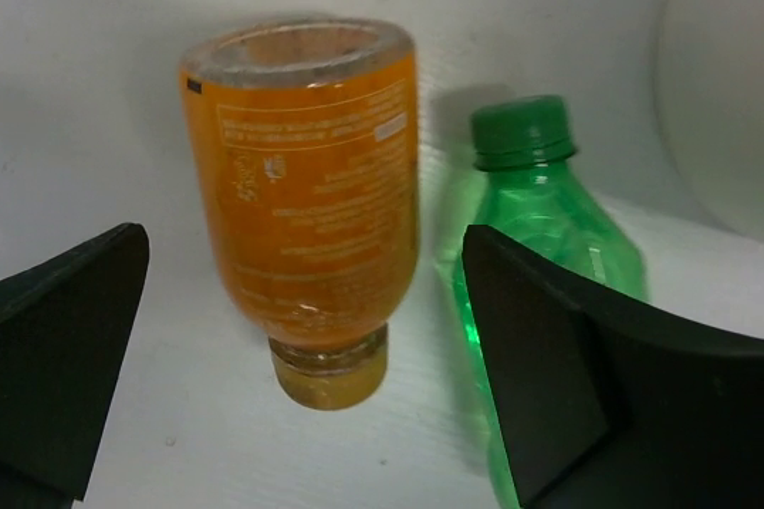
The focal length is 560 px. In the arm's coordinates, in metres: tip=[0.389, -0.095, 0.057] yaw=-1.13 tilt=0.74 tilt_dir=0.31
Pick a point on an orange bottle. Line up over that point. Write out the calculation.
Orange bottle: at (306, 196)
Where the gripper would land: (302, 236)
Gap right in the picture ~ 0.000 m
Gap up in the picture ~ 0.013 m
Picture right, in the arm's axes = (cos(yaw), sin(yaw)) = (cos(-1.13), sin(-1.13)) = (0.427, -0.904)
Picture up, in the arm's axes = (-sin(yaw), cos(yaw)) = (0.904, 0.427)
Move = gap right * picture right + gap up * picture up = 0.000 * (0.427, -0.904) + 0.013 * (0.904, 0.427) = (0.012, 0.006) m
Goal = tip + move = (0.389, -0.095) + (0.012, 0.006) = (0.401, -0.089) m
Distance to move = sqrt(0.012**2 + 0.006**2) = 0.013 m
Lined up before moving (within 0.02 m)? 0.013 < 0.02, so yes
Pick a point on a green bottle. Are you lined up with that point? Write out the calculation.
Green bottle: at (543, 232)
Where the gripper would land: (302, 236)
Gap right in the picture ~ 0.077 m
Gap up in the picture ~ -0.006 m
Picture right, in the arm's axes = (cos(yaw), sin(yaw)) = (cos(-1.13), sin(-1.13)) = (0.427, -0.904)
Picture up, in the arm's axes = (-sin(yaw), cos(yaw)) = (0.904, 0.427)
Move = gap right * picture right + gap up * picture up = 0.077 * (0.427, -0.904) + (-0.006) * (0.904, 0.427) = (0.027, -0.072) m
Goal = tip + move = (0.389, -0.095) + (0.027, -0.072) = (0.416, -0.167) m
Distance to move = sqrt(0.027**2 + (-0.072)**2) = 0.077 m
Lined up (within 0.02 m)? 0.077 >= 0.02, so no
